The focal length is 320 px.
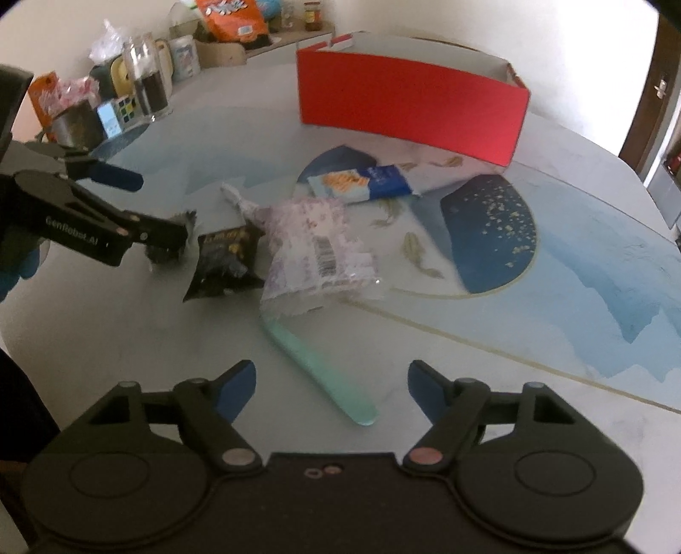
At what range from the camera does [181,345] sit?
194mm

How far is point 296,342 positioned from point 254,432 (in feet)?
0.198

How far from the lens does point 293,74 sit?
0.560 metres

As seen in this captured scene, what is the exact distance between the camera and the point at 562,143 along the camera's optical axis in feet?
1.309

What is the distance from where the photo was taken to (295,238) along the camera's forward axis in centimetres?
19.2

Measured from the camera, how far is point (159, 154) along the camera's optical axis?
362mm

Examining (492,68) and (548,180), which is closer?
(548,180)

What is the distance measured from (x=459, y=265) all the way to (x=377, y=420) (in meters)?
0.135

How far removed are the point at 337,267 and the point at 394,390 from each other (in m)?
0.081

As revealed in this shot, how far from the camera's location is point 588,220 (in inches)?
10.82

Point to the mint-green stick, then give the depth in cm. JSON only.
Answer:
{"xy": [317, 362], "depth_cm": 18.3}

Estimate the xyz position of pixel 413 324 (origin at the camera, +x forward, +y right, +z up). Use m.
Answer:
(0.202, 0.052, -0.023)

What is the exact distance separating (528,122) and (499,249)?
0.396 metres

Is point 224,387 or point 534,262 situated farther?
point 534,262

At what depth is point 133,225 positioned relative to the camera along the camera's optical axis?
0.157m

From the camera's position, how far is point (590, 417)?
15.1 centimetres

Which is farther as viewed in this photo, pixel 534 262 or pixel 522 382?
pixel 534 262

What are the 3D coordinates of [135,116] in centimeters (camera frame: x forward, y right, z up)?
(49.2, -41.8, 36.3)

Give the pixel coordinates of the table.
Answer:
(492, 380)
